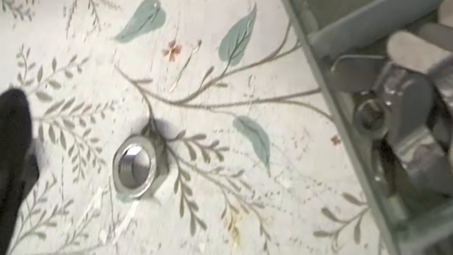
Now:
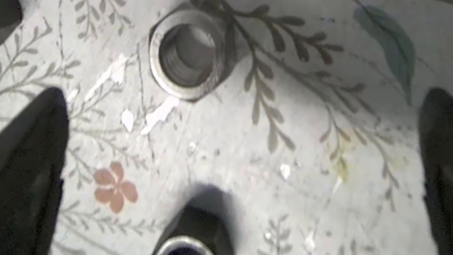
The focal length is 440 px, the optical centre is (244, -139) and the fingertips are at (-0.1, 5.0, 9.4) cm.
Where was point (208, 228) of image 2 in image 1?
out of view
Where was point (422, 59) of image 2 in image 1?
[274, 144]
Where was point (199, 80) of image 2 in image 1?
[140, 183]
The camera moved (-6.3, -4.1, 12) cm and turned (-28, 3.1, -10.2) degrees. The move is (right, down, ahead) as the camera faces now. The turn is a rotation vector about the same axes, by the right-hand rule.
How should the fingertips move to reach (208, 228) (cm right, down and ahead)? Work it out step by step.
Match in image 1: out of view, so can't triangulate
Depth by eye: about 12.7 cm
Right of the camera: about -1.0 cm
Down from the camera: about 9.9 cm
Offset = (right, down, depth) - fingertips = (-1.0, 9.9, 12.7) - (-0.1, 5.0, 9.4) = (-0.9, 4.9, 3.3) cm
Between the fingers? no
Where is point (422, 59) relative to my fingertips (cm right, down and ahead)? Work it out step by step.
Match in image 1: (274, 144)
Lens distortion: small
Corrected for the turn = (274, 144) rotated by (28, -3.1, 10.2) degrees = (222, -103)
Parallax in x = 222 - 422 = -200 px
Pixels from centre = 222 - 244 = -22 px
Depth = (focal length * move right - pixels from centre * move ahead) / parallax = (440 * (-6.3) - (-22) * 12) / (-200) = (-2772 - (-264)) / (-200) = -2508 / (-200) = 12.5 cm
Right of the camera: about 5.1 cm
Down from the camera: about 5.3 cm
Offset = (right, down, depth) - fingertips = (5.1, 5.3, 12.5) - (-0.1, 5.0, 9.4) = (5.2, 0.3, 3.1) cm
Between the fingers? no
